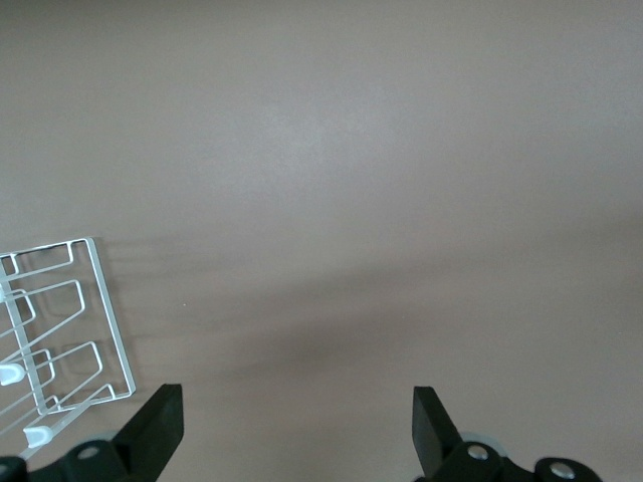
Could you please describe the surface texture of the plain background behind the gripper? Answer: It looks smooth and plain, with a soft sheen and some blurry shadows.
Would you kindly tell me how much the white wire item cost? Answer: I'm sorry, but I can't tell its price from the photo.
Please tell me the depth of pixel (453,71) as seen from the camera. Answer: about 49.2 cm
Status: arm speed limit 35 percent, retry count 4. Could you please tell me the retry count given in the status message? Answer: The retry count is 4.
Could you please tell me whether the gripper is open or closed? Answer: It's open.
